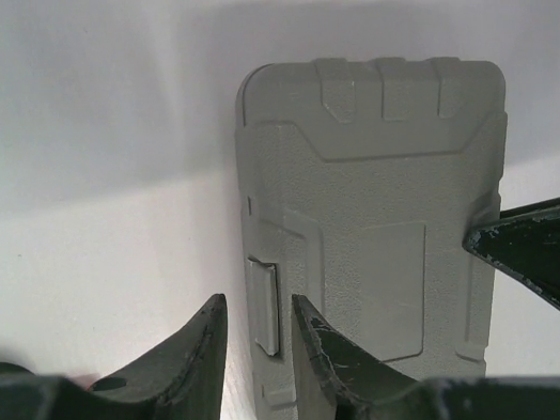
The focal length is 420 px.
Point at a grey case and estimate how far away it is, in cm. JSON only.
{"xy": [371, 160], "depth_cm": 16.8}
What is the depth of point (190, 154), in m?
0.195
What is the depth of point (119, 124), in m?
0.184
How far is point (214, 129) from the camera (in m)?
0.195
